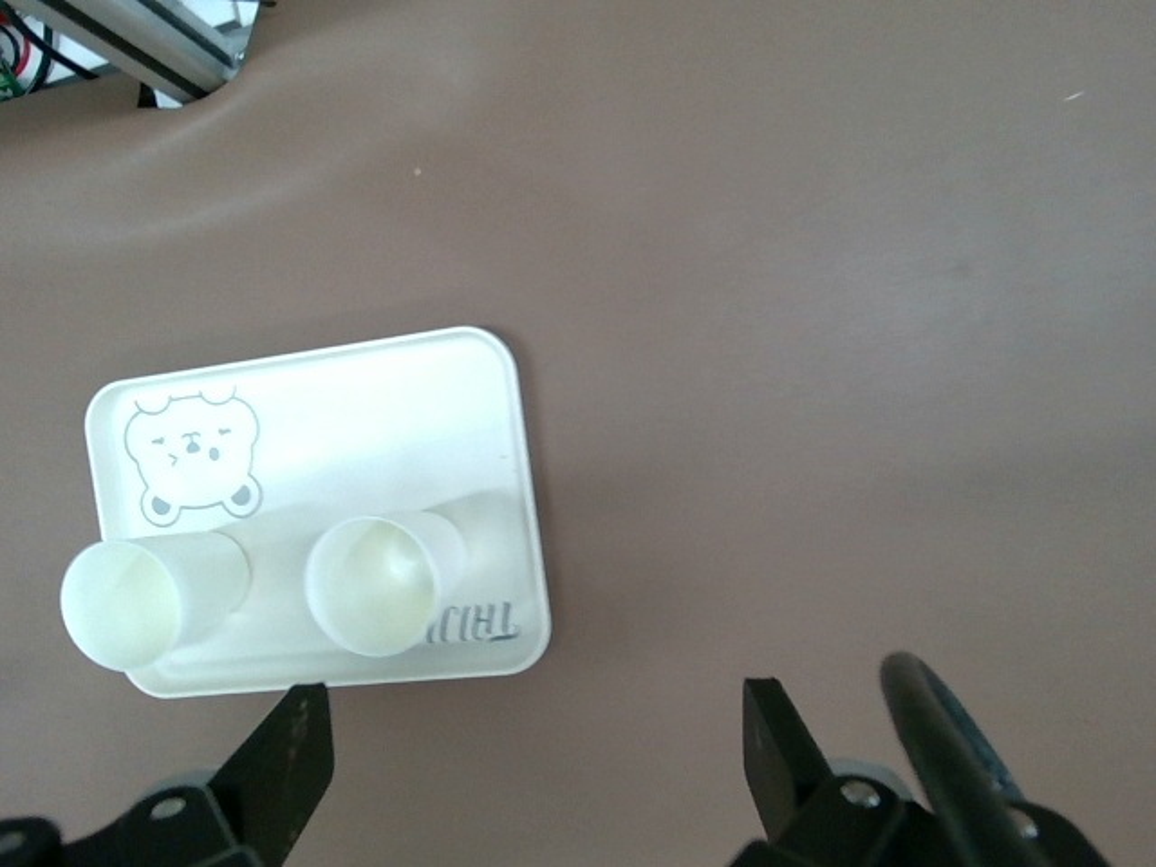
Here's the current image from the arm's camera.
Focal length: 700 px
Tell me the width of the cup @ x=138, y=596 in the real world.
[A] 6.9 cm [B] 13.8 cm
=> [A]
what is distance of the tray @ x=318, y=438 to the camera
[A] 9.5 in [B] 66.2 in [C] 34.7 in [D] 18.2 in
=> [D]
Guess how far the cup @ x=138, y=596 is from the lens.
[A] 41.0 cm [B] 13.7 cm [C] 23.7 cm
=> [A]
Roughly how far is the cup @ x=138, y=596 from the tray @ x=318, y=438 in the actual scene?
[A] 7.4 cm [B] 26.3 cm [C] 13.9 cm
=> [C]
